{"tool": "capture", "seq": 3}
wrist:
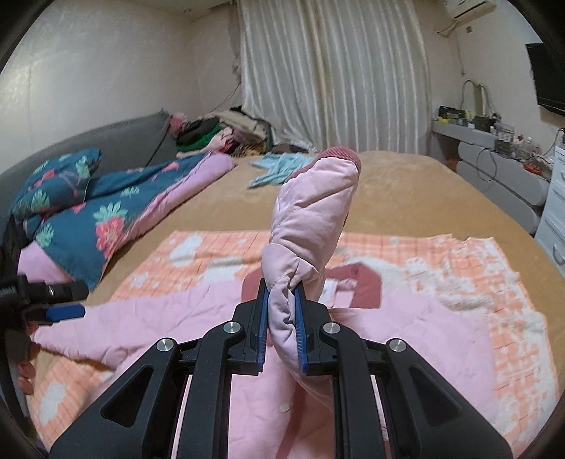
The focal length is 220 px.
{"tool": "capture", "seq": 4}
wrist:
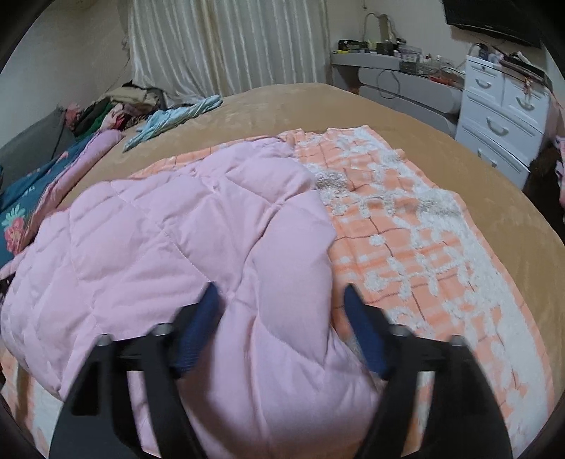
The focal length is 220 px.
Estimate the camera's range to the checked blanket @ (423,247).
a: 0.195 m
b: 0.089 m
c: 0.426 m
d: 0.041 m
a
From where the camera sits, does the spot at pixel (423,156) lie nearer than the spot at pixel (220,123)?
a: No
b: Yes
b
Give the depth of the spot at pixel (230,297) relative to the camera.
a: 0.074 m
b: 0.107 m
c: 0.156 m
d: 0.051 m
b
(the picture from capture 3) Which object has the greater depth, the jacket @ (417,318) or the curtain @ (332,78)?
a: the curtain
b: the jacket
a
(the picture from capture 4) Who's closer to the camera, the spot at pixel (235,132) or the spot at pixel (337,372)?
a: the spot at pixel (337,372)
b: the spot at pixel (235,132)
a
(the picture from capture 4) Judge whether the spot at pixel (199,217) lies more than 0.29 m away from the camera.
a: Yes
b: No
b
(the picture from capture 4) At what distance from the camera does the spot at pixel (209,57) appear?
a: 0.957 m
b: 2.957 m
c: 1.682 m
c
